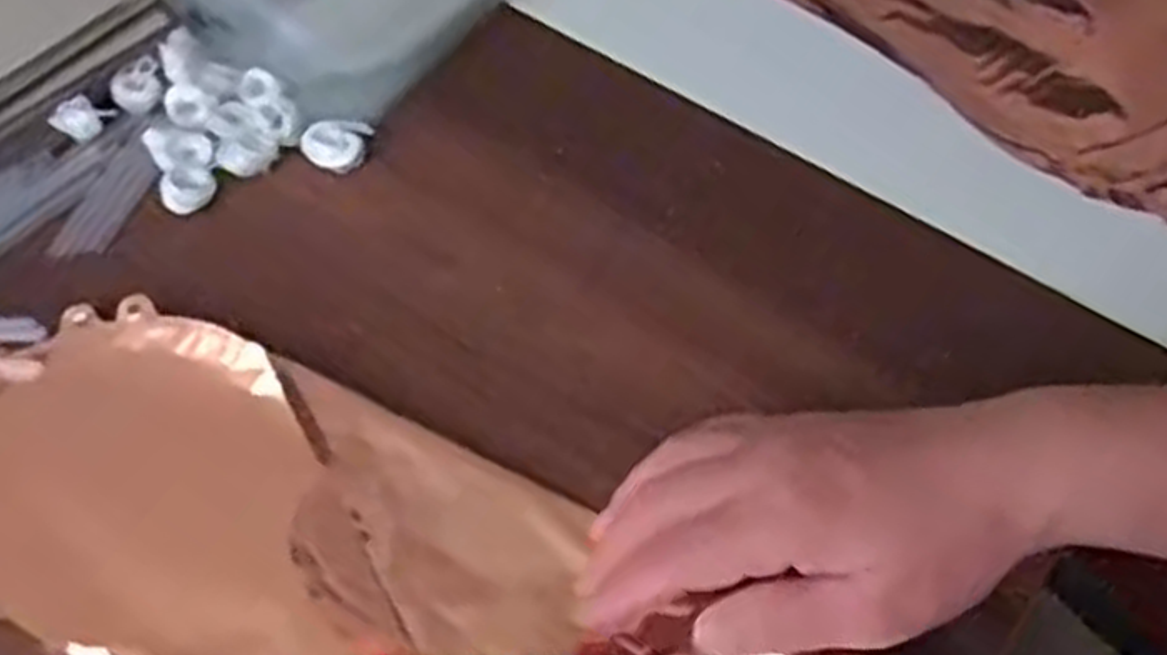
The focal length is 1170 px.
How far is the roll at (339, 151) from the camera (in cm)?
50.6
